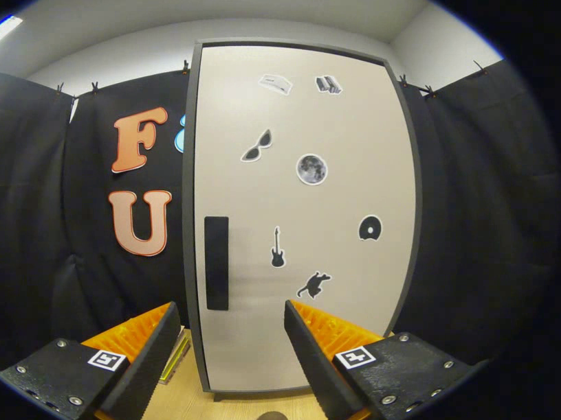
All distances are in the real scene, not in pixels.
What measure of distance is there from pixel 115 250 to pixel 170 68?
1.149 metres

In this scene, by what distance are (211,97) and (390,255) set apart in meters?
0.409

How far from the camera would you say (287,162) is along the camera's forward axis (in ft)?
1.034

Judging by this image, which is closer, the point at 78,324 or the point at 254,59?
the point at 254,59

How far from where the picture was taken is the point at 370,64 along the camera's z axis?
0.339 metres

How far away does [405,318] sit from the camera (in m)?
0.929

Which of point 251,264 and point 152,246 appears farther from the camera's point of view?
point 152,246

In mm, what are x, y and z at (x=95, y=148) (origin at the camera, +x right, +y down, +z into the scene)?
(-886, -364, 791)

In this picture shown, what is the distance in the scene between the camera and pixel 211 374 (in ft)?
1.017

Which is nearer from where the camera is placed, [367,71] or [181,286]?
[367,71]

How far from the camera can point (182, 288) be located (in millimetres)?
828

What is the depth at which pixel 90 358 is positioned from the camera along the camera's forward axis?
46 millimetres

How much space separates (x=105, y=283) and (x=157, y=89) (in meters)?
1.140

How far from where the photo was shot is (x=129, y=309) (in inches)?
31.71

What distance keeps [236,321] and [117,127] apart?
3.619 ft

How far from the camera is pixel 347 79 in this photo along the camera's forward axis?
0.329 metres

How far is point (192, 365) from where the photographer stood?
471mm

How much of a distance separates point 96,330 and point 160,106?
1.330 m

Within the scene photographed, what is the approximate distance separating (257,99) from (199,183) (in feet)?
0.567

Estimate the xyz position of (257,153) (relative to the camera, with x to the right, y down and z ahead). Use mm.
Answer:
(-30, -92, 308)

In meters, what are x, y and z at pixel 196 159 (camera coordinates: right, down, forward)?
(-0.115, -0.083, 0.294)
